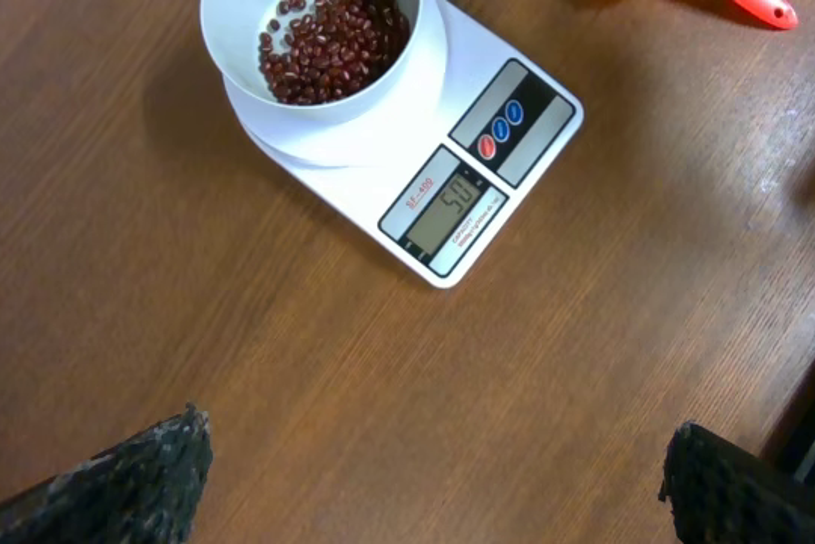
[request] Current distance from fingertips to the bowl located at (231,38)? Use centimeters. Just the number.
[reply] 27.8
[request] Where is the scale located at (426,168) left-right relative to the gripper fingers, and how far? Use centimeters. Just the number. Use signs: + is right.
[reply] -1.2
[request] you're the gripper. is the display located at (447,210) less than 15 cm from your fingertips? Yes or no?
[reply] No
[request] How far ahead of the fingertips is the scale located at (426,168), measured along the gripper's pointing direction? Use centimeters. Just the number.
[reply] 23.9
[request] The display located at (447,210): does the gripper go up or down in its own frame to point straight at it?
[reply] down
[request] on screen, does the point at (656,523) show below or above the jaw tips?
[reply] Below
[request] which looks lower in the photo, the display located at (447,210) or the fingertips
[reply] The fingertips
